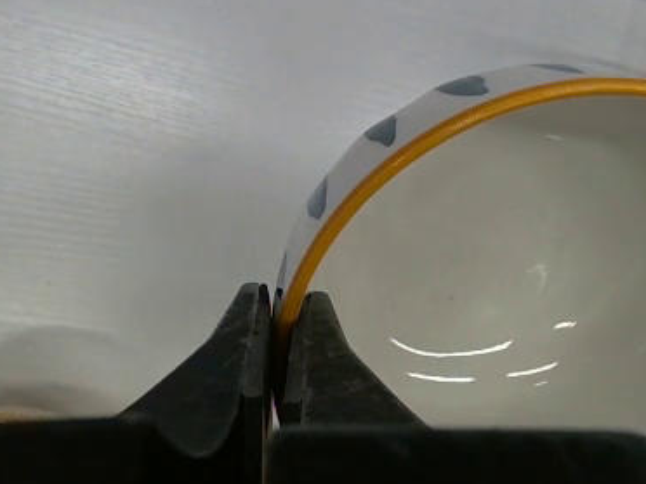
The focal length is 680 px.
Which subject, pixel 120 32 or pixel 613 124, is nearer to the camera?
pixel 613 124

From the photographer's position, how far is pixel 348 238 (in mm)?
158

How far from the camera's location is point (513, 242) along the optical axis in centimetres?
17.3

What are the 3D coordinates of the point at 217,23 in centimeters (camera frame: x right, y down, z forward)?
(-5.0, -10.4, 32.0)

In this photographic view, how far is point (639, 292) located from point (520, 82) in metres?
0.080

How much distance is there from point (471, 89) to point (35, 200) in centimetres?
25.0

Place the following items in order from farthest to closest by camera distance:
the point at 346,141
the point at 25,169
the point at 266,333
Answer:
the point at 346,141, the point at 25,169, the point at 266,333

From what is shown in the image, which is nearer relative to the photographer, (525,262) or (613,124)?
(613,124)

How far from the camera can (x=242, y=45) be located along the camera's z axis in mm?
324

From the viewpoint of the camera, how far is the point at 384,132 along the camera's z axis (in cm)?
12.5

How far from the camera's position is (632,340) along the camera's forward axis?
17.3 centimetres

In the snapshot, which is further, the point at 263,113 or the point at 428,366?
the point at 263,113

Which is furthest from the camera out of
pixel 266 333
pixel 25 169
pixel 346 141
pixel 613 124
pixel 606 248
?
pixel 346 141

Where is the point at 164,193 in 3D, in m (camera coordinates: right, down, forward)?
(-0.076, -0.023, 0.326)

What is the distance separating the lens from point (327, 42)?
33.1 centimetres

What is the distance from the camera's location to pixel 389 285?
0.168 metres

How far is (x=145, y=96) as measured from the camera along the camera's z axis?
1.044ft

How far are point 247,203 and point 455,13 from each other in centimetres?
14.3

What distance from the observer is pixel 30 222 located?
0.316 meters

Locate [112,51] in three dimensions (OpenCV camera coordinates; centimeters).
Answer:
(-9.8, -8.9, 31.3)

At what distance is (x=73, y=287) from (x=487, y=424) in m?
0.217

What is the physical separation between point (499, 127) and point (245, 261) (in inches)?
8.07

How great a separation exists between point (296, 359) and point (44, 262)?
0.252 m
